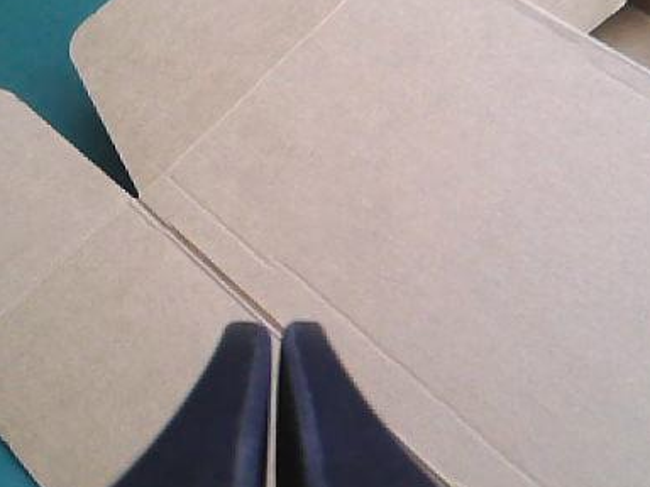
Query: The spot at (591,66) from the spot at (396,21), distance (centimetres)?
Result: 8.4
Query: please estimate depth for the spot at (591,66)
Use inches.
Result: 13.8
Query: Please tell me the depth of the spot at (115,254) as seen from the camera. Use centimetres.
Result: 33.5
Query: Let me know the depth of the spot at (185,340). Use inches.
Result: 12.5
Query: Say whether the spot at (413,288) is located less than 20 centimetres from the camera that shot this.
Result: no
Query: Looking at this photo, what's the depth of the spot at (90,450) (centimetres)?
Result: 30.5
